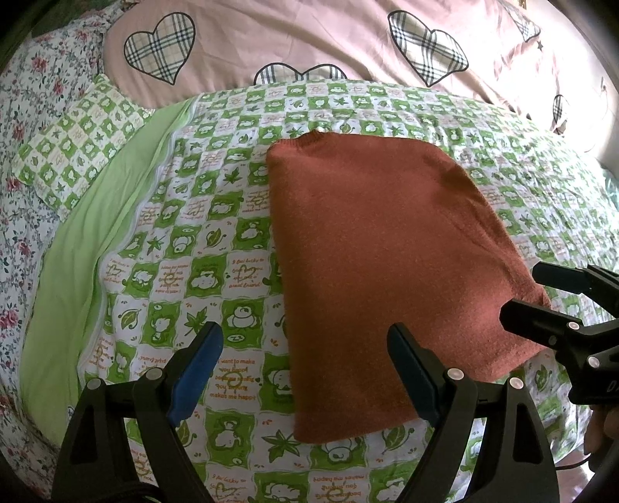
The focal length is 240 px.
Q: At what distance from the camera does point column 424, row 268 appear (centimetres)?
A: Depth: 16.7 centimetres.
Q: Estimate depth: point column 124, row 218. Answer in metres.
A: Somewhere near 0.281 metres.
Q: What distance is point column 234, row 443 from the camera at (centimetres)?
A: Around 13.3 centimetres.
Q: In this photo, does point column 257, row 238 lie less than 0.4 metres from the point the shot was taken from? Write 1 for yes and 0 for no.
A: 1
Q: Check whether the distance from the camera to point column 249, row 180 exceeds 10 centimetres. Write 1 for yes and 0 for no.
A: 1
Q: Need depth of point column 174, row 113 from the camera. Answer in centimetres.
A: Estimated at 42.4 centimetres.
